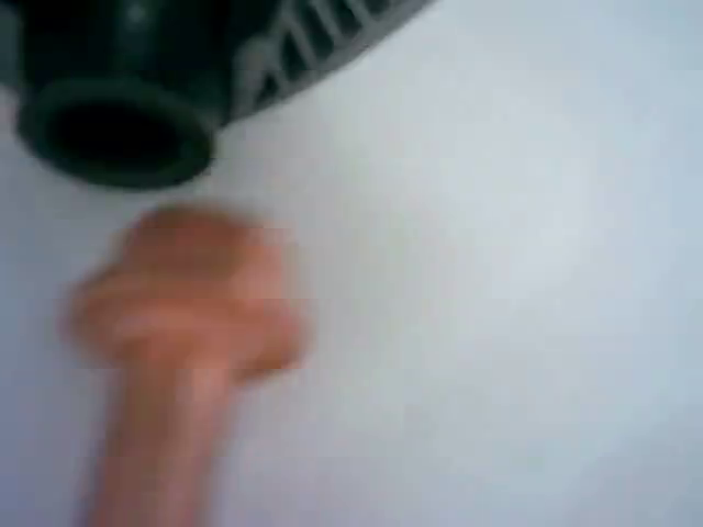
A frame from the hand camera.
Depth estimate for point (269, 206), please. Looks like 12.7 centimeters.
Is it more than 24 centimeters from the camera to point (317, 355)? Nope
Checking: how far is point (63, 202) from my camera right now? Close to 12.6 centimeters.
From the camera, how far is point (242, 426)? It's roughly 15.8 centimeters from the lens.
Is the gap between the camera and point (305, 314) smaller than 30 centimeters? Yep
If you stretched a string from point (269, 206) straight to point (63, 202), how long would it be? I'd say 5.2 centimeters.
